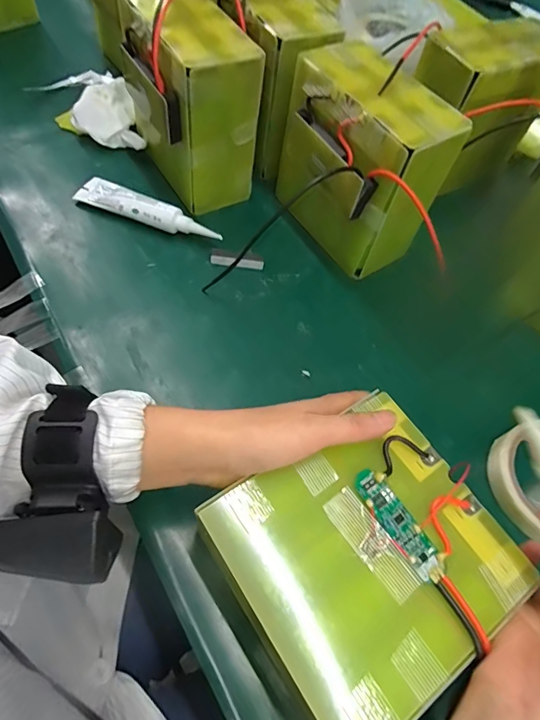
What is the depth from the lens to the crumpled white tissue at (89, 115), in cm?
47.7
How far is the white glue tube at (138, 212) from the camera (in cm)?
42.9
